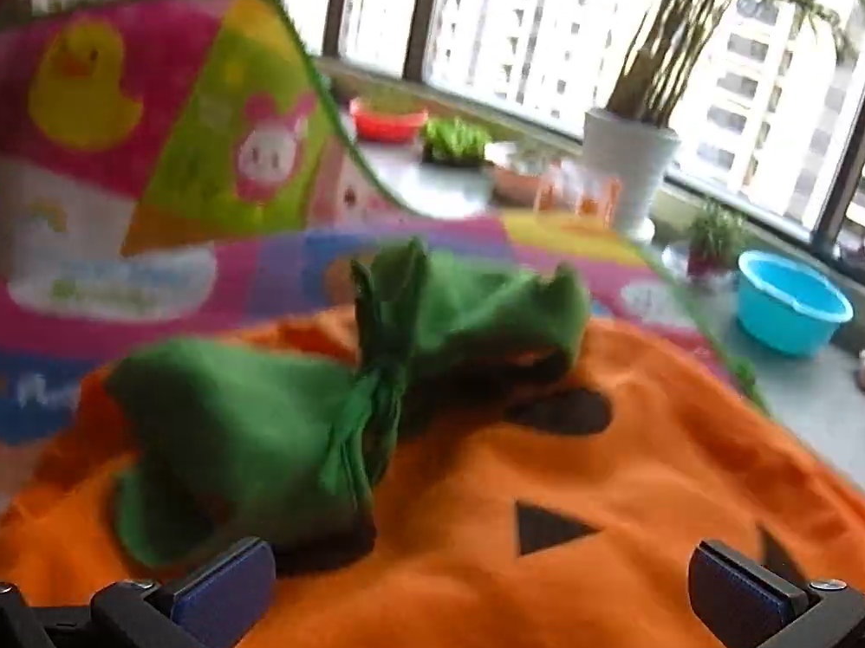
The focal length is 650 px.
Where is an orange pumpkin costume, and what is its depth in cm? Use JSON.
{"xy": [478, 554], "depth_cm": 22.8}
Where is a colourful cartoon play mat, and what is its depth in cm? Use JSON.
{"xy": [2, 250], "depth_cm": 48.4}
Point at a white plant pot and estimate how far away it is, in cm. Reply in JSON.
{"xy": [626, 164], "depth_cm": 179.4}
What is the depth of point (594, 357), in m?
0.343
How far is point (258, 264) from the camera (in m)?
0.413
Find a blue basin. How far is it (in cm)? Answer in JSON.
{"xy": [790, 315], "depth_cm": 157.9}
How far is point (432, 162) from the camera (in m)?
2.391
